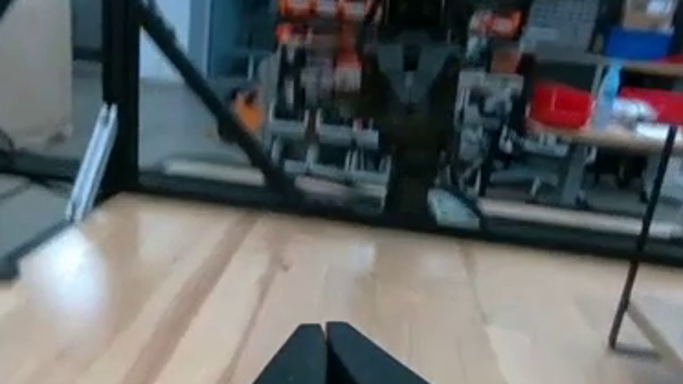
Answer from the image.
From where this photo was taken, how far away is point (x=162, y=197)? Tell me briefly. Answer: Approximately 731 millimetres.
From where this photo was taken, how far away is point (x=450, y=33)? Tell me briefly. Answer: Approximately 493 millimetres.
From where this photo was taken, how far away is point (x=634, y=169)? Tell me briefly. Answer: Approximately 4559 millimetres.
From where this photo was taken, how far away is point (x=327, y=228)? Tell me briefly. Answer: Approximately 697 millimetres.
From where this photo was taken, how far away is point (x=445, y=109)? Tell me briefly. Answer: Approximately 478 millimetres.
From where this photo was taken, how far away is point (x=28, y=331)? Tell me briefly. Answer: Approximately 397 millimetres.
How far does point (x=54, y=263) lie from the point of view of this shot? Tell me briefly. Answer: Maybe 512 millimetres.
